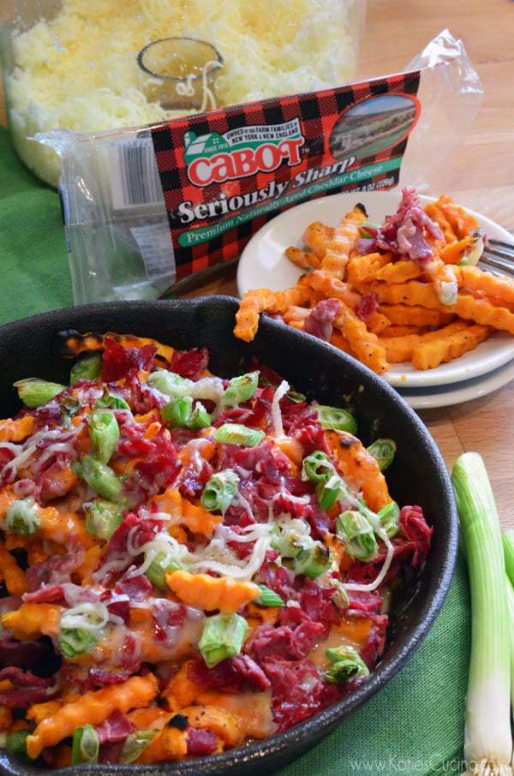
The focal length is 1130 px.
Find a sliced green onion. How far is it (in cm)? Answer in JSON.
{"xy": [301, 552], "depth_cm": 40.2}
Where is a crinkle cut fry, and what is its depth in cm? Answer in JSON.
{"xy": [92, 711], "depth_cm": 37.1}
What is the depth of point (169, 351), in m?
0.48
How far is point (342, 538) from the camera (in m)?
0.42
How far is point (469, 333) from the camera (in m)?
0.54
